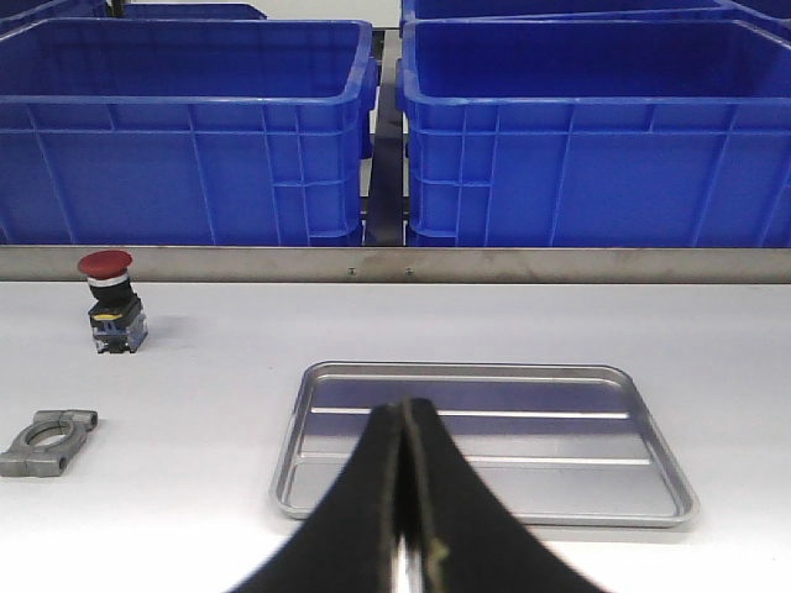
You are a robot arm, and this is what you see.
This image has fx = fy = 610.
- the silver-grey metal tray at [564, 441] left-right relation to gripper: right
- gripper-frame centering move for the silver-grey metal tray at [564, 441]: right 4.1 inches, then down 6.3 inches
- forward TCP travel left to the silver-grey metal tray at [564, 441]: 9.1 inches
